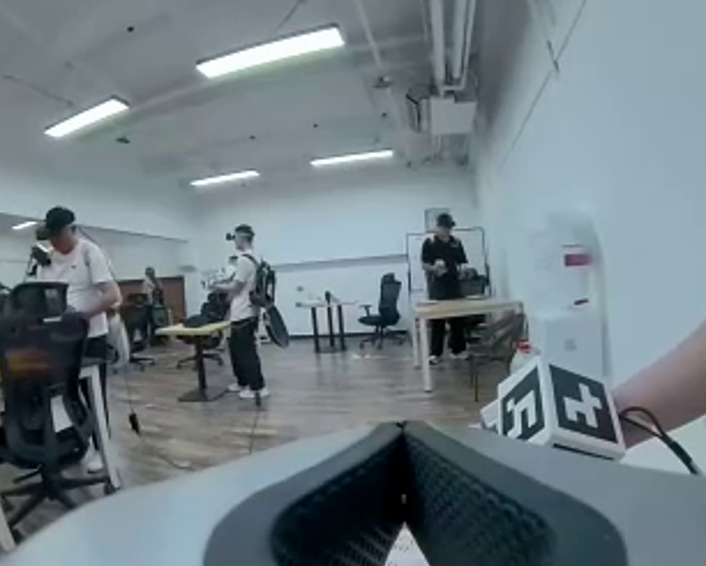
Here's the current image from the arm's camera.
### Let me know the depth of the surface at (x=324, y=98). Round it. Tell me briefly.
The camera is separated from the surface at (x=324, y=98) by 409 centimeters.

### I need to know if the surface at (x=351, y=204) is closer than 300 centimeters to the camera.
No.

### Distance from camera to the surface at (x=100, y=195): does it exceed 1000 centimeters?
No.

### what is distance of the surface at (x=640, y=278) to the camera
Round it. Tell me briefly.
The z-distance from the camera to the surface at (x=640, y=278) is 110 centimeters.

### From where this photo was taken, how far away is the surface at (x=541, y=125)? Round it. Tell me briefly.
Seen from the camera, the surface at (x=541, y=125) lies at a depth of 195 centimeters.

